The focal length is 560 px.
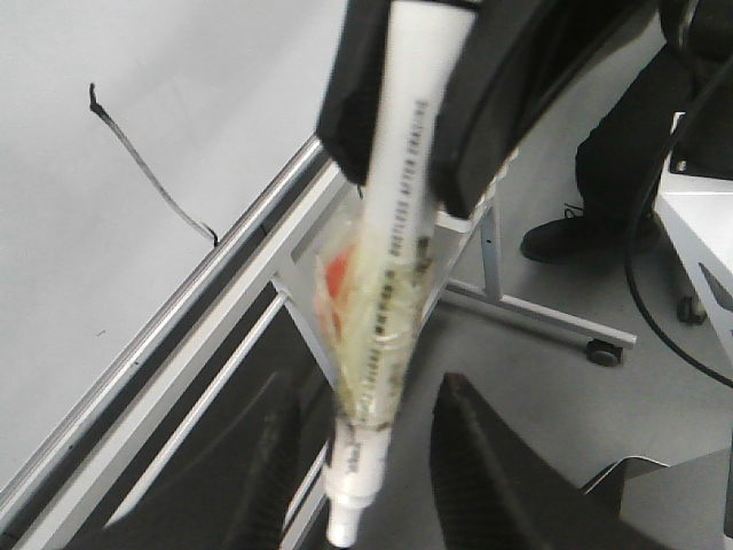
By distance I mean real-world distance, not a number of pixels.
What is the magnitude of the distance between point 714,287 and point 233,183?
16.02 inches

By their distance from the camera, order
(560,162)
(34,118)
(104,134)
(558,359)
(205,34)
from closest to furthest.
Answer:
(34,118)
(104,134)
(205,34)
(558,359)
(560,162)

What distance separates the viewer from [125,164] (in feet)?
1.132

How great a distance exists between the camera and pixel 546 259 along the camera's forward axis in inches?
55.05

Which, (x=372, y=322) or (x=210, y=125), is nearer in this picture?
(x=372, y=322)

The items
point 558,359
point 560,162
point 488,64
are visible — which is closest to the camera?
point 488,64

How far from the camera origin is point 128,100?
0.337 metres

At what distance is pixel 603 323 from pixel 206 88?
111.6cm

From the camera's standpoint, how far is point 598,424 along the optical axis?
1128mm

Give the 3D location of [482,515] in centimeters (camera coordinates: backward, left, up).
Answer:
(-7.7, -1.6, -3.6)

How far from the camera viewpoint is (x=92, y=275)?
34.5cm

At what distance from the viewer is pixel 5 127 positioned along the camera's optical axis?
0.928 ft

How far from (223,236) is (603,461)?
0.948 metres

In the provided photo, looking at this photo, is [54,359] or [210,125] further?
[210,125]

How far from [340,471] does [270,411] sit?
0.035 metres

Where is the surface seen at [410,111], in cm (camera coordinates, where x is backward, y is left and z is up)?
(-9.2, -0.7, 2.3)

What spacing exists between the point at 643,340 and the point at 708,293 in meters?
0.793

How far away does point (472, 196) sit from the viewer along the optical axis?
0.323 feet

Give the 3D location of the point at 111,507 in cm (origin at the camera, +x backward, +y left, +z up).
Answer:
(-41.4, 18.6, -18.5)

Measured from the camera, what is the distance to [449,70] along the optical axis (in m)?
0.092

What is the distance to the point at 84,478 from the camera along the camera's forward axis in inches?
15.21

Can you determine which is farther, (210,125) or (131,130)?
(210,125)

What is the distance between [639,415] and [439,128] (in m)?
1.210
